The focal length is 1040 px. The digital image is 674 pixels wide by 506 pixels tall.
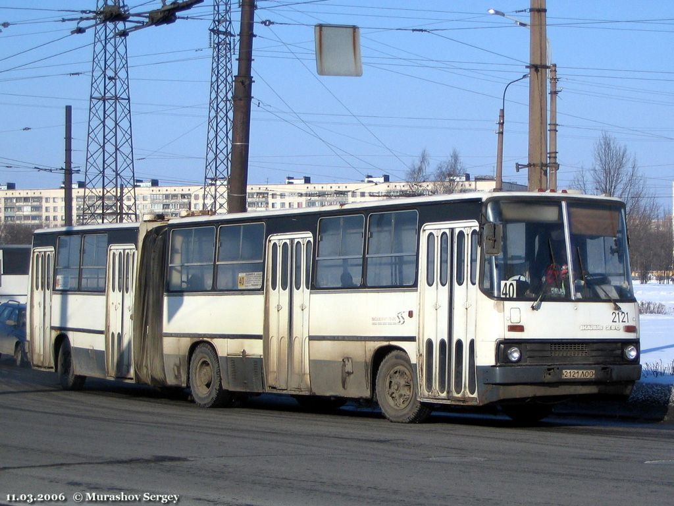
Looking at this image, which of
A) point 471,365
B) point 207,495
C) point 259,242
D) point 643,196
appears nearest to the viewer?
point 207,495

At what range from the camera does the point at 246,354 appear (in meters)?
16.4

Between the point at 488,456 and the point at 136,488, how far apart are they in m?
3.59

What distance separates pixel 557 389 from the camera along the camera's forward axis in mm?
12539

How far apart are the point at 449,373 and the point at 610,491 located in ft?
16.1

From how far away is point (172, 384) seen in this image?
17969 millimetres

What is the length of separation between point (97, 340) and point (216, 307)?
12.4 ft

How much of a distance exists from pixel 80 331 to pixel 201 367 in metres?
3.99

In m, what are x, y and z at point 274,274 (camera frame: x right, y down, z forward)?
(-0.96, 0.33, 16.00)

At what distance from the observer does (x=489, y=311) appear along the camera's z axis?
1244 cm

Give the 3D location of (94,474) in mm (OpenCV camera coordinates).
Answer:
(-2084, 1903, 8930)

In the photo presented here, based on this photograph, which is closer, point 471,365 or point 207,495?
point 207,495

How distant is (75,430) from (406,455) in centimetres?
454

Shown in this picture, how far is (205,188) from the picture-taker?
47375 mm

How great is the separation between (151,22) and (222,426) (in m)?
8.37

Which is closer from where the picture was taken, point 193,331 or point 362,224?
point 362,224

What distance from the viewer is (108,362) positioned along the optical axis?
19.4 metres

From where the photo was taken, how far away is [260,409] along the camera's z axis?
17.1 m

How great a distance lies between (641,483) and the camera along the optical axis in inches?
329

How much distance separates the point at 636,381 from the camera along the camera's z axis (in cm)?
1301

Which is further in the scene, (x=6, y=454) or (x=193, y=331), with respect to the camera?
(x=193, y=331)

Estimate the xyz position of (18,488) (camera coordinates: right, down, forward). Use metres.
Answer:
(-2.53, 1.87, 8.26)

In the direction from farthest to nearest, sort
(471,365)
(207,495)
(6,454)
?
1. (471,365)
2. (6,454)
3. (207,495)
